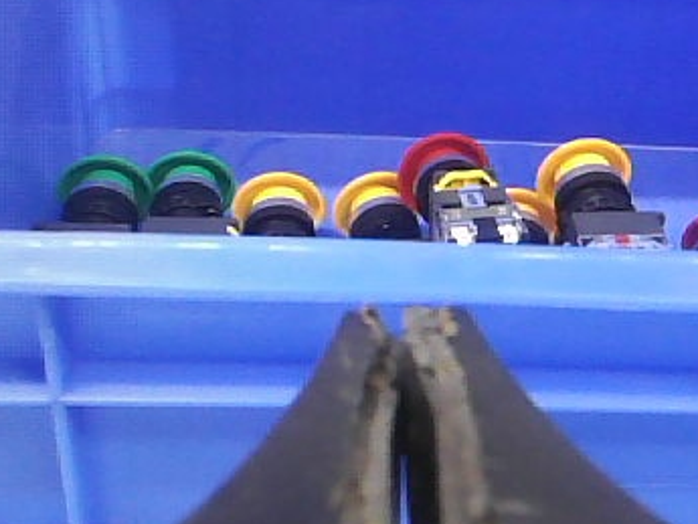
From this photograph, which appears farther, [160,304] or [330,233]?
[330,233]

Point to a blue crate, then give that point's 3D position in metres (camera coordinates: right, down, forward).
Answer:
[355, 259], at (0.001, 0.000, 0.166)

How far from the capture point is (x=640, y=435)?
0.622ft

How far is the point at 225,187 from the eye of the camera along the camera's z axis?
416 millimetres

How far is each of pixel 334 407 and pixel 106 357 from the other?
9.7 centimetres

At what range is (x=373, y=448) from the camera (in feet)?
0.28

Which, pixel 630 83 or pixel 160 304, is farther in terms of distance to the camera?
pixel 630 83

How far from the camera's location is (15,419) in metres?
0.19

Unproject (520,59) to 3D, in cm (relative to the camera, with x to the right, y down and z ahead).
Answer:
(8.2, -9.7, 46.7)

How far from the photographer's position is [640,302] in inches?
6.40

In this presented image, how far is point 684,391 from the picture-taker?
7.07 inches

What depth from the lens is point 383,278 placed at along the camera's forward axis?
0.535ft

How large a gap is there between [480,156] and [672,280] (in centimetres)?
22.6

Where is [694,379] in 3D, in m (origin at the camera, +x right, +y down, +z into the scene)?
(0.063, 0.021, 0.181)

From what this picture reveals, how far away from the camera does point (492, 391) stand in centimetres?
9.3

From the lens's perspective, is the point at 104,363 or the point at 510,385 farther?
the point at 104,363

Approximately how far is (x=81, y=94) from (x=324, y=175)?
0.377 ft

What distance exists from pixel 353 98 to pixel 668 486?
1.023ft
